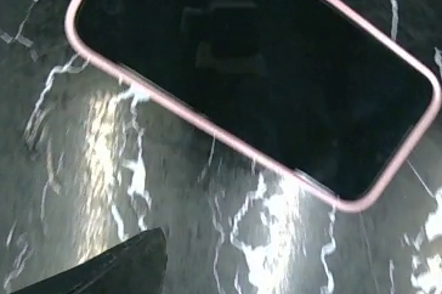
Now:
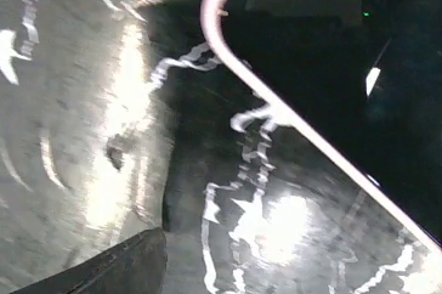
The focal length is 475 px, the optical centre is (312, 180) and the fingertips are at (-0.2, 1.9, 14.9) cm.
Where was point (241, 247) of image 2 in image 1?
[137, 200]
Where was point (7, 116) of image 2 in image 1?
out of view
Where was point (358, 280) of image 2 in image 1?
[232, 211]
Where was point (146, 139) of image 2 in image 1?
[49, 129]
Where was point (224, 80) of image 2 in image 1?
[95, 77]
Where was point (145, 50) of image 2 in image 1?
[36, 66]
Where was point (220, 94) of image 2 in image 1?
[95, 87]
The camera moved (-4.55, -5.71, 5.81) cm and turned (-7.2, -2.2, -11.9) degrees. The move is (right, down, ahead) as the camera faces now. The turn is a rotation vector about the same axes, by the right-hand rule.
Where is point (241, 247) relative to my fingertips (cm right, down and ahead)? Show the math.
In image 1: (137, 200)
Lens distortion: small
With the camera's turn undone = (137, 200) rotated by (7.2, 2.2, 11.9) degrees = (162, 106)
Disparity in y = 106 - 247 = -141 px
Pixels from centre = 106 - 180 = -74 px
Depth = (focal length * move down - pixels from centre * move ahead) / disparity = (475 * (-5.71) - (-74) * 5.81) / (-141) = (-2712.25 - (-429.94)) / (-141) = -2282.31 / (-141) = 16.2 cm
Right of the camera = (x - centre x) * depth / focal length = (241 - 312) * 16.2 / 475 = -2.4 cm
Down from the camera = (y - centre y) * depth / focal length = (247 - 180) * 16.2 / 475 = 2.3 cm
From the fingertips = (right, down, depth) - fingertips = (-2.4, 2.3, 16.2) - (-0.2, 1.9, 14.9) = (-2.2, 0.4, 1.3) cm
Between the fingers? maybe
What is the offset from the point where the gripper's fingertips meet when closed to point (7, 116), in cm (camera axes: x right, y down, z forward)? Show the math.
In image 1: out of view, so can't triangulate
Estimated depth: about 13.7 cm
Right of the camera = (x - centre x) * depth / focal length = (7 - 312) * 13.7 / 475 = -8.8 cm
Down from the camera = (y - centre y) * depth / focal length = (116 - 180) * 13.7 / 475 = -1.8 cm
From the fingertips = (right, down, depth) - fingertips = (-8.8, -1.8, 13.7) - (-0.2, 1.9, 14.9) = (-8.6, -3.7, -1.2) cm
Between the fingers? no
